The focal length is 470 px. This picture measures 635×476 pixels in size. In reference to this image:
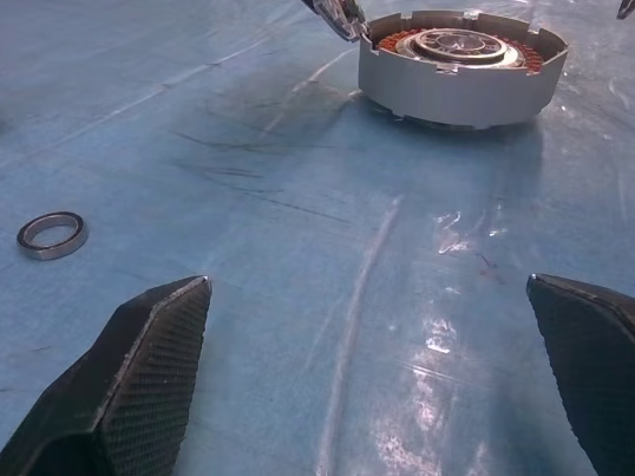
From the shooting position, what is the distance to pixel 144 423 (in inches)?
2.62

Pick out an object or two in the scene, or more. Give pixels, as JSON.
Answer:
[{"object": "small loose ring", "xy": [51, 233]}]

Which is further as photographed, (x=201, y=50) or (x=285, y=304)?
(x=201, y=50)

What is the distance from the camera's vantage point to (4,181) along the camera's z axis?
0.562 feet

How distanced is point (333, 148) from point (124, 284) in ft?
0.336

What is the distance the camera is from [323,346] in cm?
11.8

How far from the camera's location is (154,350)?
2.80 inches

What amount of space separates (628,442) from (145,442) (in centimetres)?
7.2

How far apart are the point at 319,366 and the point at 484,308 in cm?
5.0

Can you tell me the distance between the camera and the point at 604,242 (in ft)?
0.502

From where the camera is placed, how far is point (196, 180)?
0.175 meters

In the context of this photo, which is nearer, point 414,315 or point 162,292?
point 162,292

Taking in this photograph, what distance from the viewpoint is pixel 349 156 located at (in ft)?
0.628

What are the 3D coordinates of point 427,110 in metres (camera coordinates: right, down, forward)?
(0.046, -0.053, 0.196)

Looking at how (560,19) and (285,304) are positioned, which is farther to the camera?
(560,19)

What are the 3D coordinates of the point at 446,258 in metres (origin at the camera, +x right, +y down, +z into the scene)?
(0.040, 0.006, 0.145)

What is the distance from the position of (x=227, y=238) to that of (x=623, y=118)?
203 millimetres

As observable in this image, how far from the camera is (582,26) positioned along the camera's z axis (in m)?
0.347
